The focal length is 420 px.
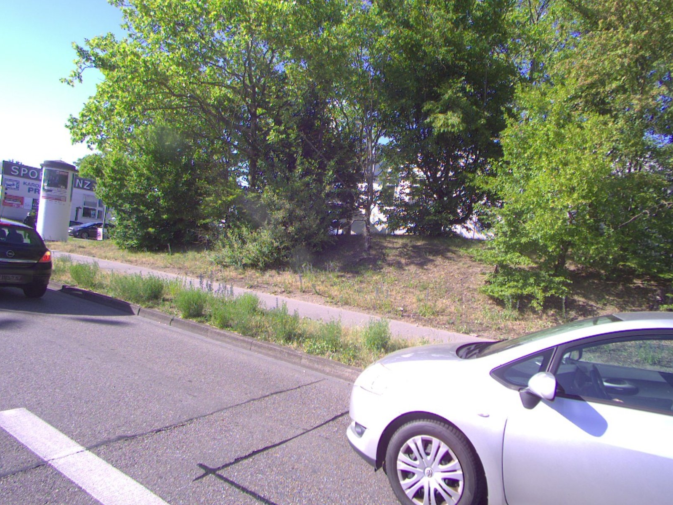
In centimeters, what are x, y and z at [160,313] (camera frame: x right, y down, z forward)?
(-333, 111, 793)

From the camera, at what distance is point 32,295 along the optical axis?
8.46 m

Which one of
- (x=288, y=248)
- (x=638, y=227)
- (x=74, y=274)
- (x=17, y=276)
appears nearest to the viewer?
(x=17, y=276)

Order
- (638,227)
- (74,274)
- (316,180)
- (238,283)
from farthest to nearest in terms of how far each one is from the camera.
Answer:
(316,180), (238,283), (74,274), (638,227)

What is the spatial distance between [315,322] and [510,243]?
5521 mm

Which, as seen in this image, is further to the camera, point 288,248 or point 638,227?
point 288,248

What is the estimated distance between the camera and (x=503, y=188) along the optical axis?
1149 cm

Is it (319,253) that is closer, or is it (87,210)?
(319,253)

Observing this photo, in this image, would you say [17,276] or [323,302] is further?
[323,302]

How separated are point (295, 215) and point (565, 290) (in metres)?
8.79

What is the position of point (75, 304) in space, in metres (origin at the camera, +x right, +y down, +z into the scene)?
(-5.30, 1.03, 8.60)

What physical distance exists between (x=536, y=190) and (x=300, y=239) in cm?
771

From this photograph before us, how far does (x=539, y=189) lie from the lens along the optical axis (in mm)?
8948

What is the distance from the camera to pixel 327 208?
1532 cm

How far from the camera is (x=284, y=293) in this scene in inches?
469

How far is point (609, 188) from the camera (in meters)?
9.02

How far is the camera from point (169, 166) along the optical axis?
17594 millimetres

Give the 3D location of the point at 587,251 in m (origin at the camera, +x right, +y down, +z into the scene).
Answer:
(5.48, -0.02, 8.88)

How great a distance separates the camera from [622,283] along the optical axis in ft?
33.8

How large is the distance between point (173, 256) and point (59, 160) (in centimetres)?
1051

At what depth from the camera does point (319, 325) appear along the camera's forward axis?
7697mm

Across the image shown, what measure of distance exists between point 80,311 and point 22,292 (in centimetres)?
228

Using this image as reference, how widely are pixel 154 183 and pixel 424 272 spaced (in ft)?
35.0
